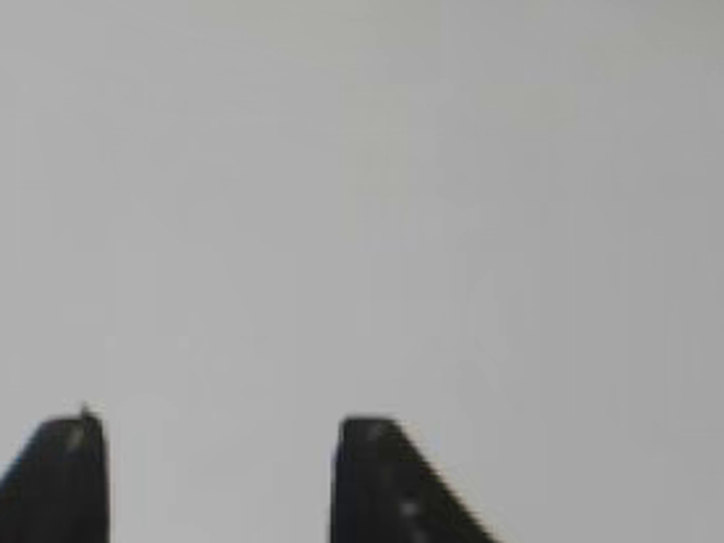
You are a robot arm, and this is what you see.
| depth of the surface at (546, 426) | 39.2 cm. |
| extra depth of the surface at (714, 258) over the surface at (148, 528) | 7.1 cm. |
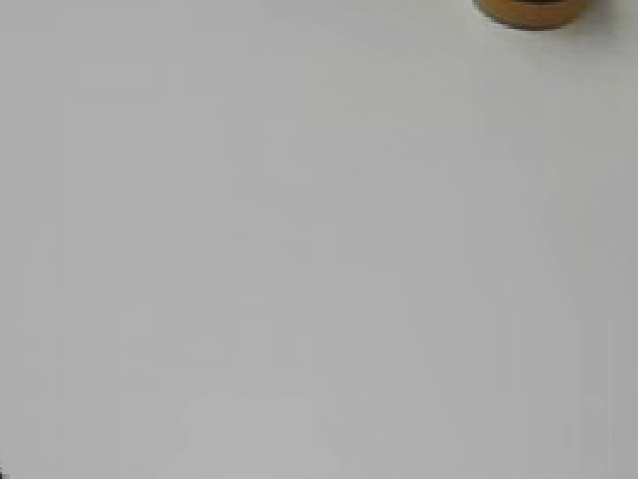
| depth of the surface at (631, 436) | 38.8 cm. |
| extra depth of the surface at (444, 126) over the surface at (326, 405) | 8.5 cm. |
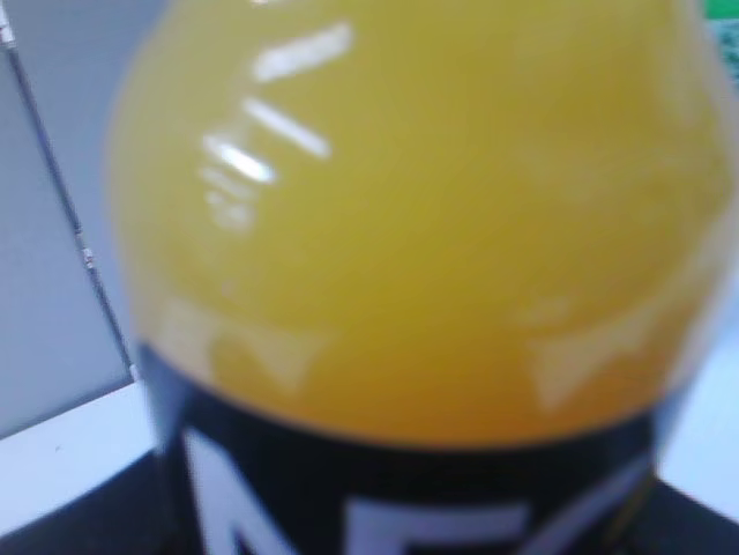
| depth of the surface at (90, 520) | 6.7 cm. |
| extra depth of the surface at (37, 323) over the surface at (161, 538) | 21.5 cm. |
